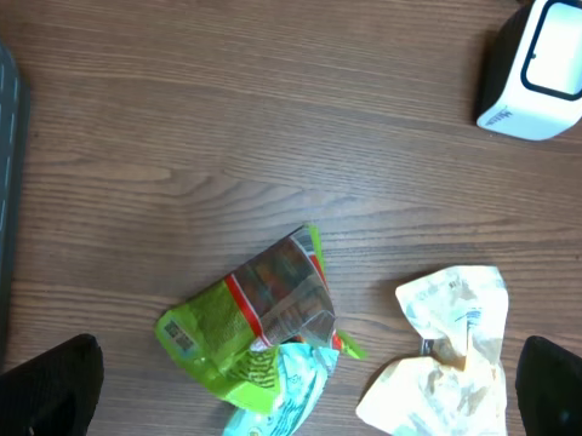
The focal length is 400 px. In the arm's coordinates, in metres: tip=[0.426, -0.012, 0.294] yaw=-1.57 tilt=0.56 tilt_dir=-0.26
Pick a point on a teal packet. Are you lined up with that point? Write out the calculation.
Teal packet: pixel (306, 362)
Going straight down, the gripper lands at: (255, 280)
Offset right in the picture: about 0.044 m
Offset up in the picture: about -0.070 m
Picture right, in the arm's axes = (cos(yaw), sin(yaw)) = (cos(-1.57), sin(-1.57)) = (0.001, -1.000)
Picture up, in the arm's axes = (-sin(yaw), cos(yaw)) = (1.000, 0.001)
Move = offset right * picture right + offset up * picture up = 0.044 * (0.001, -1.000) + (-0.070) * (1.000, 0.001) = (-0.070, -0.044) m
Target = tip + move = (0.426, -0.012) + (-0.070, -0.044) = (0.356, -0.056) m
Distance to move = sqrt((-0.070)^2 + (-0.044)^2) = 0.083 m
Lined up (within 0.02 m)? 0.083 >= 0.02, so no
